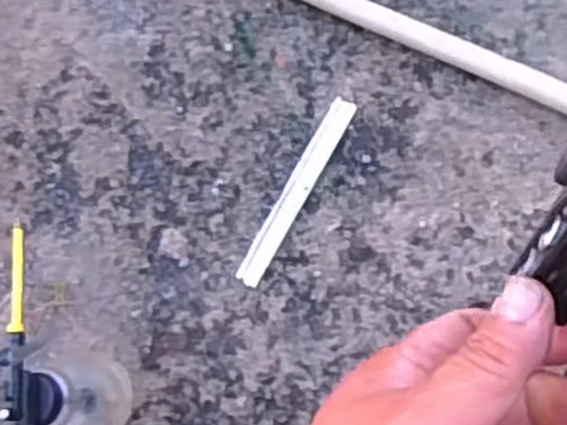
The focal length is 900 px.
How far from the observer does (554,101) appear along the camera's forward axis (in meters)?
0.728

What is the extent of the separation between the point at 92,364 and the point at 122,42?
0.287 m

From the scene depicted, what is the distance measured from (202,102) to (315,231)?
0.495 feet

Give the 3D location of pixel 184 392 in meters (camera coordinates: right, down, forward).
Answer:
(-0.087, 0.158, 0.774)

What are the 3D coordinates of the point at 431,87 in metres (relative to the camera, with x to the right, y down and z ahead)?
(0.121, -0.103, 0.767)

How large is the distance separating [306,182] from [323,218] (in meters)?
0.033

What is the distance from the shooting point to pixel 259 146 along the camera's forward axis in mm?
783

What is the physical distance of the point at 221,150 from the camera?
2.584ft

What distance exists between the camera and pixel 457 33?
76.5cm

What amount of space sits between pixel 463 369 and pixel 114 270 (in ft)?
1.820

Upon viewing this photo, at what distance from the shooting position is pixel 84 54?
0.811 m

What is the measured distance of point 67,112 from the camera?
813 mm

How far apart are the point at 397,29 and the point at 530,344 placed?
0.514 metres

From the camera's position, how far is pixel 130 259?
79.4 centimetres

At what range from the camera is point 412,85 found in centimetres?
76.9

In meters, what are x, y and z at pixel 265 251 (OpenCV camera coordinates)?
(-0.016, 0.034, 0.770)

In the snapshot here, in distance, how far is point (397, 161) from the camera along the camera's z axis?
0.767 metres

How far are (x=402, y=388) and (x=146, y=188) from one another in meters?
0.541
